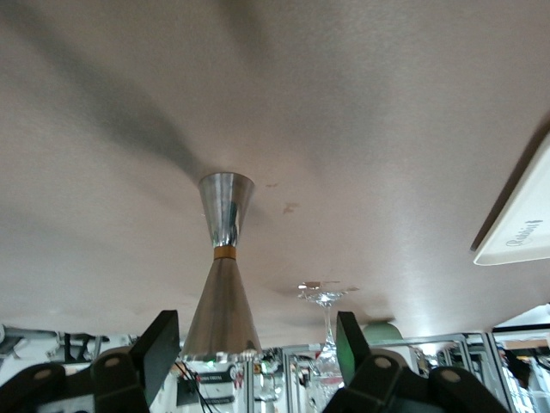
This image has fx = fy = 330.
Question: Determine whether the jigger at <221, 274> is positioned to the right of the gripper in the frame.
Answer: No

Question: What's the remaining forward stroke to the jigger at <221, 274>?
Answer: 3.9 cm

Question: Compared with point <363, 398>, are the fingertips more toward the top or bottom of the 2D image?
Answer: Top

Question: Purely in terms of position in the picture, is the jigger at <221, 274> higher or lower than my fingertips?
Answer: Higher

